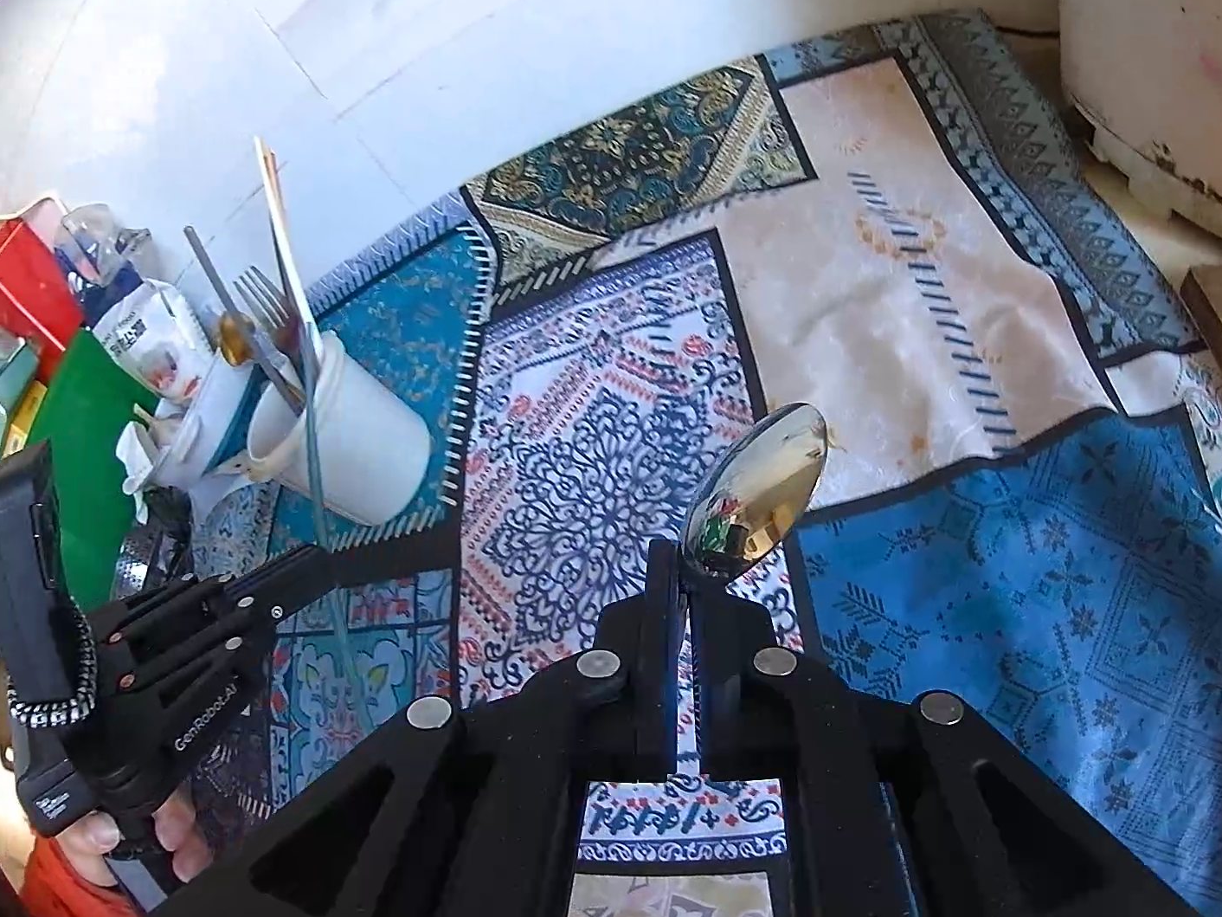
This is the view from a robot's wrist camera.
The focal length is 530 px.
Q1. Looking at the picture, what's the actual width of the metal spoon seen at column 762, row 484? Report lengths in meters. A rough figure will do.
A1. 0.02

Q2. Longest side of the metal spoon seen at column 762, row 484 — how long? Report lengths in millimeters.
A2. 44

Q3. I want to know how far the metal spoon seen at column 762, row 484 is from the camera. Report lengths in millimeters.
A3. 110

